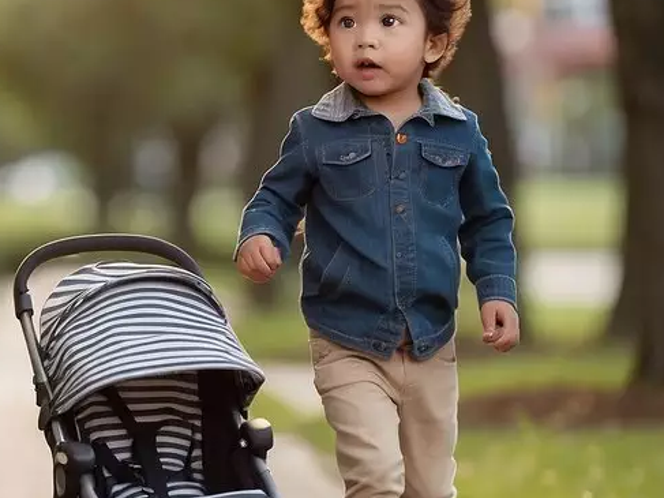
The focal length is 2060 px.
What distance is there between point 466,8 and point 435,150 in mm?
509

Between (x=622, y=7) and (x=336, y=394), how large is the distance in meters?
7.84

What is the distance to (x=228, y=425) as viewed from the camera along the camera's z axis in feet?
18.8

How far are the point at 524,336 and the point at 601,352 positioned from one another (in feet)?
3.98

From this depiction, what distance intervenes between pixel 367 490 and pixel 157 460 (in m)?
0.60

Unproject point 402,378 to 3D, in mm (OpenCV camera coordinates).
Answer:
(198, 364, 5824)

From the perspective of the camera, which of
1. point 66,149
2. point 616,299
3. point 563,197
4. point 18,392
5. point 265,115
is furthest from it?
point 563,197

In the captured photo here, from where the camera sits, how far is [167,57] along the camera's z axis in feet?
110

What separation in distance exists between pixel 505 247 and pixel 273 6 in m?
23.3

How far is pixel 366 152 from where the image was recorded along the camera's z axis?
576cm

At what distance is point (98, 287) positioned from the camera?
18.7 feet

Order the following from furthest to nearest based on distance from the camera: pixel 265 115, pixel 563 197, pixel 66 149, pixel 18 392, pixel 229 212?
pixel 563 197, pixel 229 212, pixel 66 149, pixel 265 115, pixel 18 392

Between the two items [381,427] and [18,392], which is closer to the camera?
[381,427]

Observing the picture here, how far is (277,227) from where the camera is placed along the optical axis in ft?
18.8

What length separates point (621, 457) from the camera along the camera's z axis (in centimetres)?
1039

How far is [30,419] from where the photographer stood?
1389 centimetres

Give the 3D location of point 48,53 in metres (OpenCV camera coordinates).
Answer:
(-4.88, -3.37, 35.38)

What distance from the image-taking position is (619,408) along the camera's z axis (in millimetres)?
12683

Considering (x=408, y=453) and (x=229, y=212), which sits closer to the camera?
(x=408, y=453)

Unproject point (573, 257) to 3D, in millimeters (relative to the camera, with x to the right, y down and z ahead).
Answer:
(4865, 173, 42309)

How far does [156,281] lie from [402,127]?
0.81 m

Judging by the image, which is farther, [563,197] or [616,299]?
[563,197]

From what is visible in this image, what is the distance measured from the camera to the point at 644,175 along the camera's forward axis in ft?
44.2
